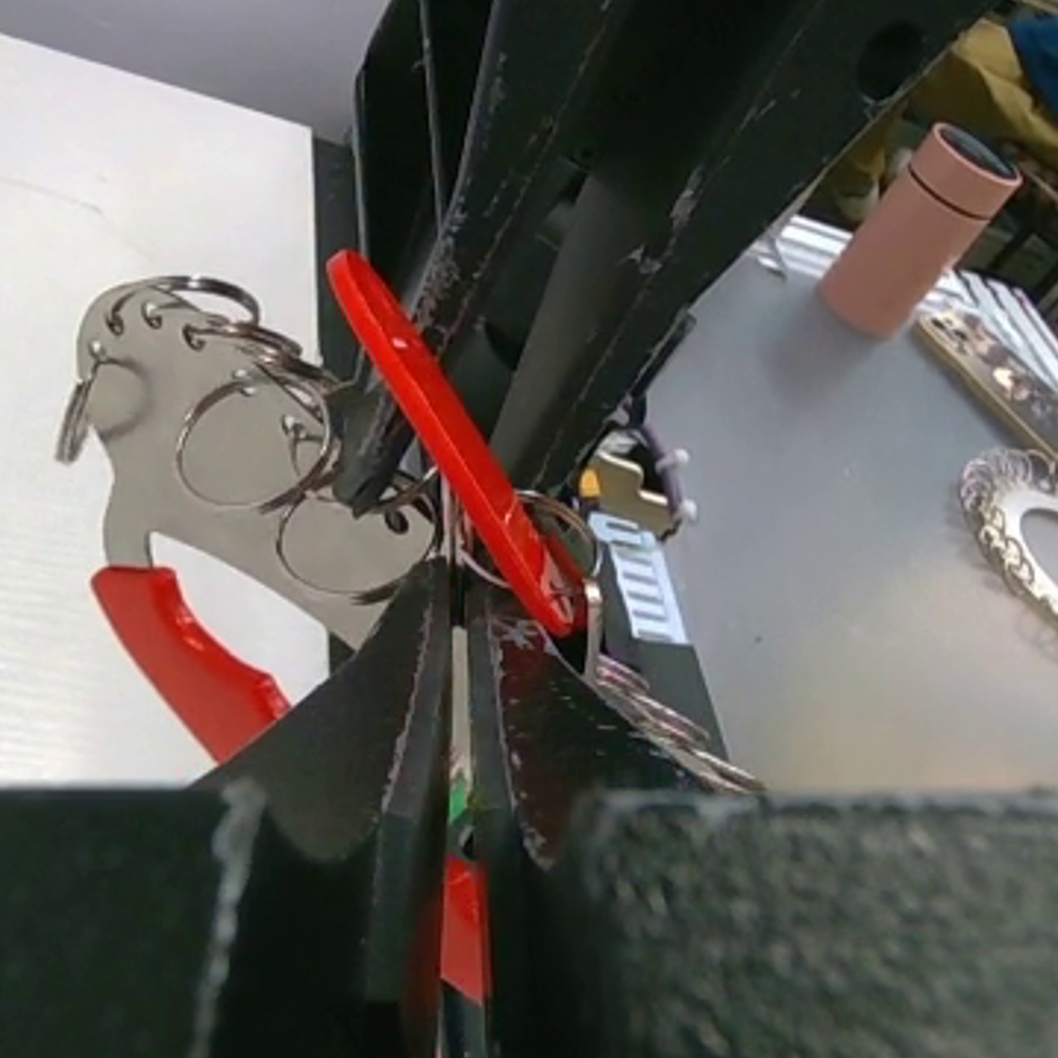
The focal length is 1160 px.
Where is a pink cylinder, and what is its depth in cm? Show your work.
Pixel: (950, 189)
Endpoints: (846, 319), (982, 149)
Apparent size = √((982 − 846)² + (319 − 149)²) = 218 px
Actual size ≈ 13.5 cm
Distance = focal length × actual size / apparent size = 1160 × 13.5 / 218 = 71.8 cm
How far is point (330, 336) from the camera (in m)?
0.56
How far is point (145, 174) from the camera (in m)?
0.58
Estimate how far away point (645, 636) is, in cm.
49.2
